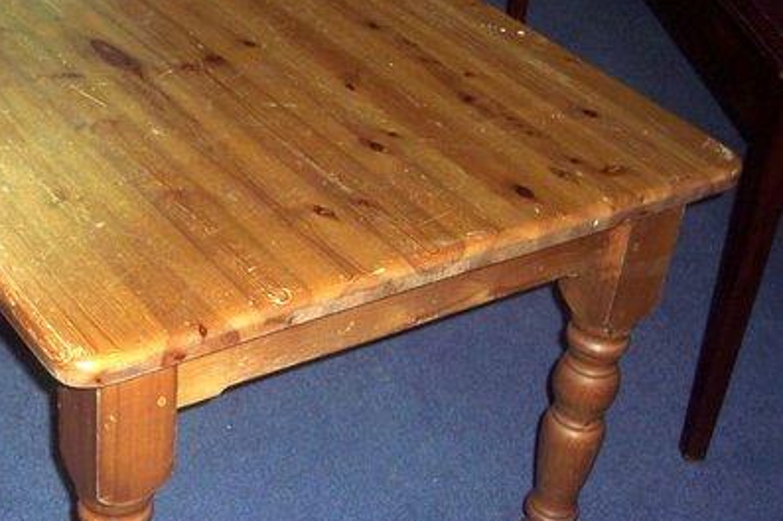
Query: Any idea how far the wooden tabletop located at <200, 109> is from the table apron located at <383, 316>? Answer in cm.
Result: Approx. 41 cm.
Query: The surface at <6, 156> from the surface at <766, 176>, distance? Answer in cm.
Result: Approx. 115 cm.
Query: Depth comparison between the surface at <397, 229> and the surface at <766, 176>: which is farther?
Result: The surface at <766, 176>.
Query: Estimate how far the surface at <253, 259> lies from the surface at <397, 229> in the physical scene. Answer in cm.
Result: Approx. 19 cm.
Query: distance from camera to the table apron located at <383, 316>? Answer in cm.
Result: Approx. 284 cm.
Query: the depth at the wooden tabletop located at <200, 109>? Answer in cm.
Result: Approx. 303 cm.
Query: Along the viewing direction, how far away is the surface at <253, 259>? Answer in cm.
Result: Approx. 273 cm.
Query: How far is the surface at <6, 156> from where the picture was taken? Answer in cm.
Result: Approx. 290 cm.
